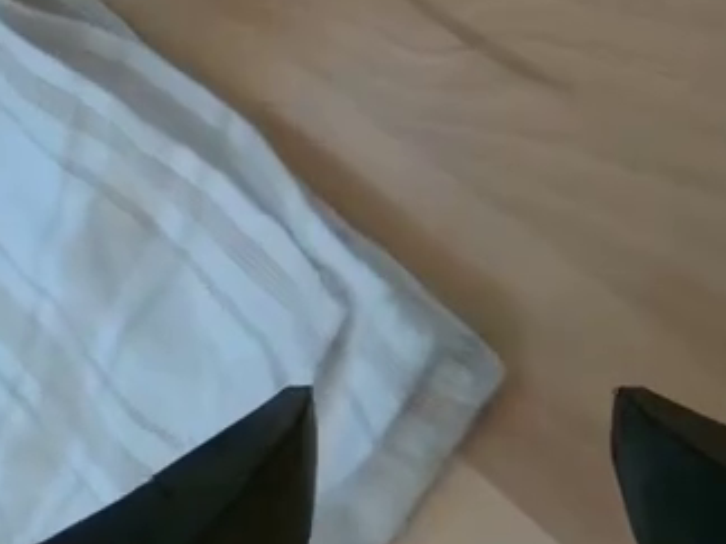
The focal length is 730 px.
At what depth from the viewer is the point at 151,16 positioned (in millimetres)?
192

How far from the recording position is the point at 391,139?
0.153 m

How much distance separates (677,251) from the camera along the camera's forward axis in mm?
121

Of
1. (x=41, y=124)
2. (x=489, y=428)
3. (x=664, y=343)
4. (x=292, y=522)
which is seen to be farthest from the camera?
(x=41, y=124)

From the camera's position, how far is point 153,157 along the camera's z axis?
7.34 inches

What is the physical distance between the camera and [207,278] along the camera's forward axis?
180mm

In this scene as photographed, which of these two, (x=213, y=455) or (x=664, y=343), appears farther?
(x=664, y=343)

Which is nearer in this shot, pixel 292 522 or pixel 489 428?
pixel 292 522

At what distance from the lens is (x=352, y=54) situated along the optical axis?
157 millimetres

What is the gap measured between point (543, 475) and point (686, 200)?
0.190 feet

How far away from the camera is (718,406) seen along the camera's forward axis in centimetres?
11.9

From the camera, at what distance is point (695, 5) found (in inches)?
4.64

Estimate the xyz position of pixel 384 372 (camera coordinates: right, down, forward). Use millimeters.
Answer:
(5, 21, 153)

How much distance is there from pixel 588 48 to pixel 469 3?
0.026 metres

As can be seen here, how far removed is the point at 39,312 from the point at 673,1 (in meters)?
0.187

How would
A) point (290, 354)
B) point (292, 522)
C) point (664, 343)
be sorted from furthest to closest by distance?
point (290, 354), point (664, 343), point (292, 522)

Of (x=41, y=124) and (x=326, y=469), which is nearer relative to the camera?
(x=326, y=469)

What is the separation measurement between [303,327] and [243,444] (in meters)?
0.081

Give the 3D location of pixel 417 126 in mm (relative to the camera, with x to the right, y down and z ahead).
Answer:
(11, -30, 149)

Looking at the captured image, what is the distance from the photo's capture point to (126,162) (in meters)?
0.192

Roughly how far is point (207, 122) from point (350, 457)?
0.284ft

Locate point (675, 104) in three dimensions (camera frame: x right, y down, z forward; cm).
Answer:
(5.3, -2.8, 12.0)

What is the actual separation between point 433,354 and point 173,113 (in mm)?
90
